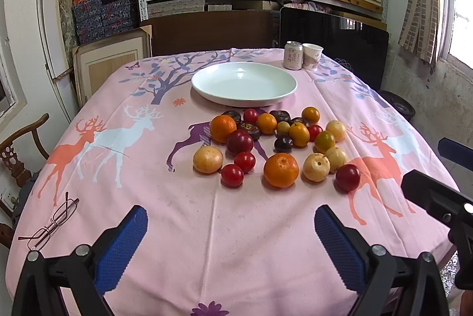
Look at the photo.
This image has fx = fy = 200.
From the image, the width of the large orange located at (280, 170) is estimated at 4.6cm.
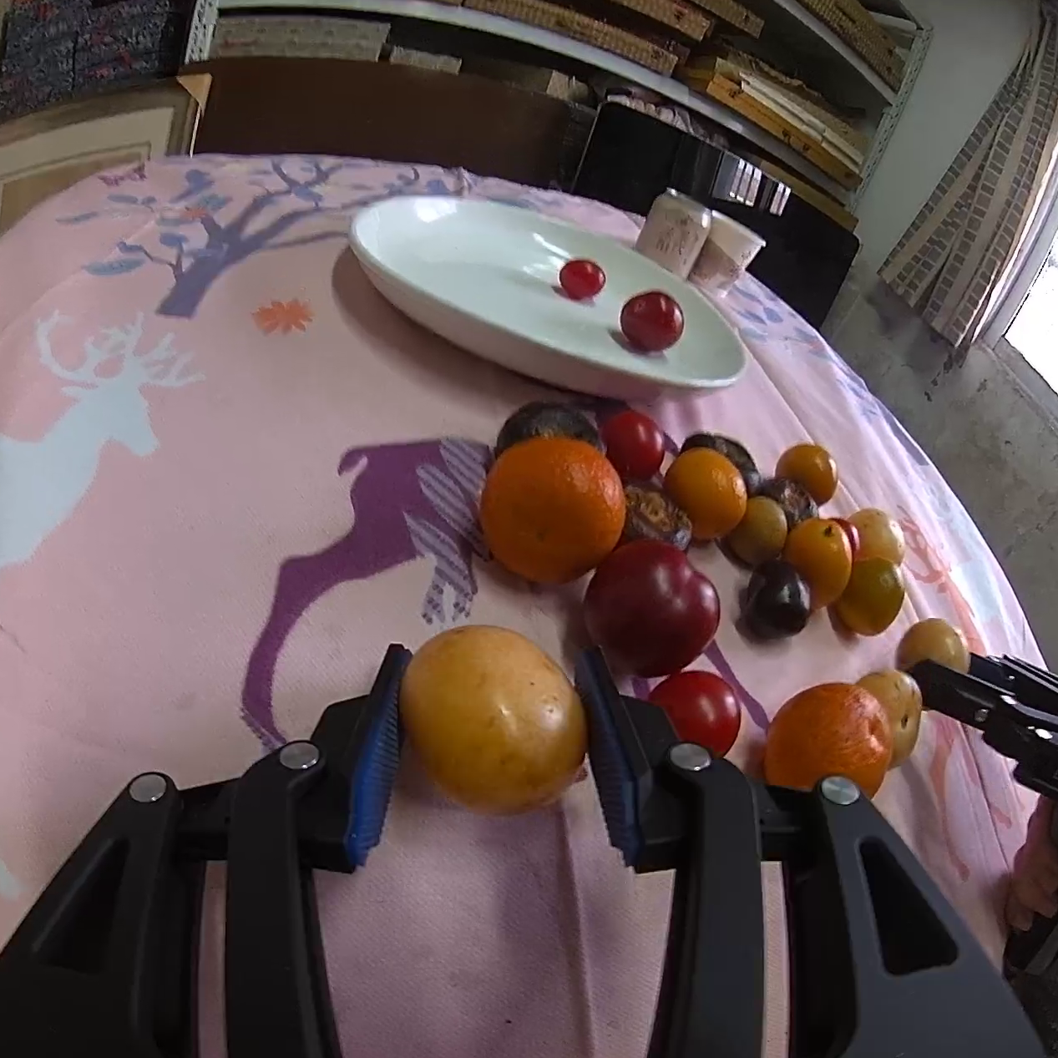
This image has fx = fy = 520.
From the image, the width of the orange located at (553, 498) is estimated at 4.4cm.
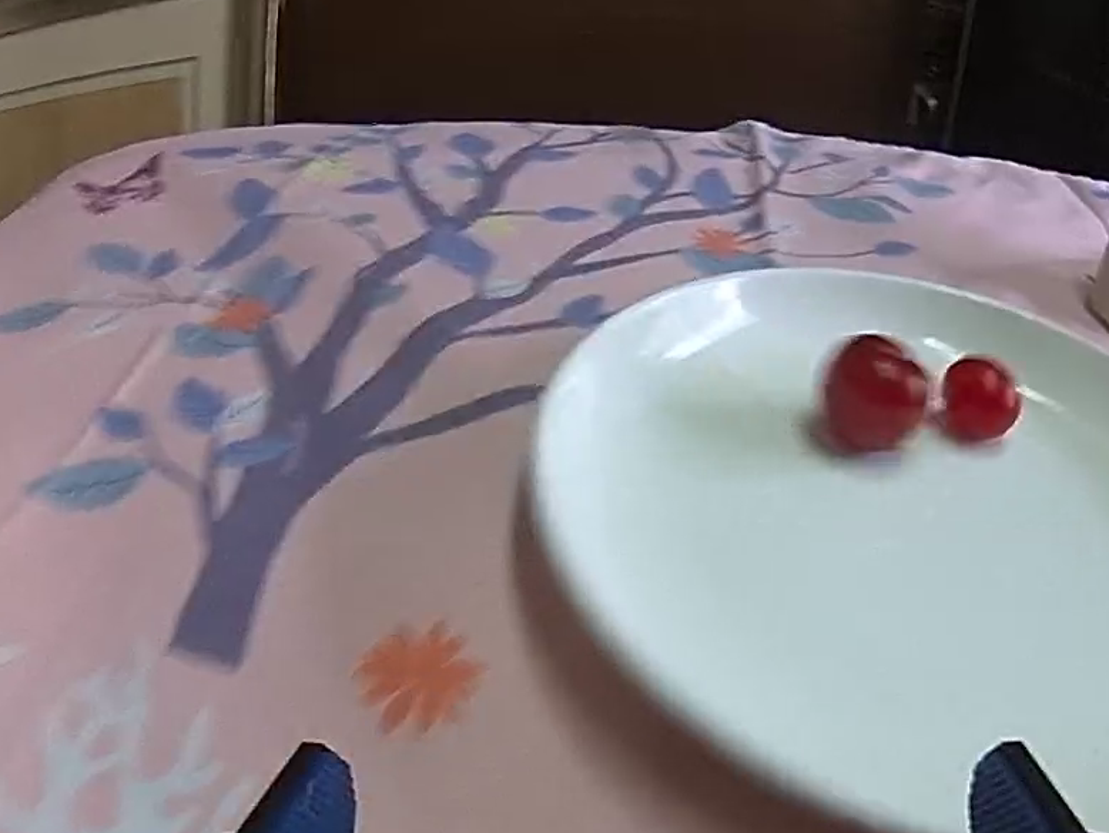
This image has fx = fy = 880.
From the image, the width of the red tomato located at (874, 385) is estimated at 3.7cm.
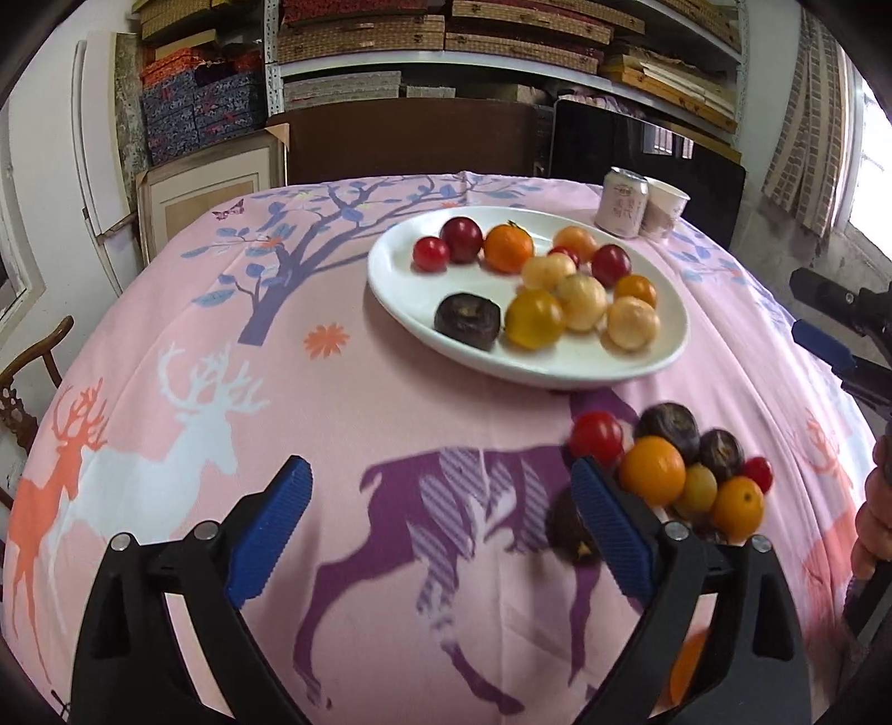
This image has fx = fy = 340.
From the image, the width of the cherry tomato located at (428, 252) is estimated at 3.0cm.
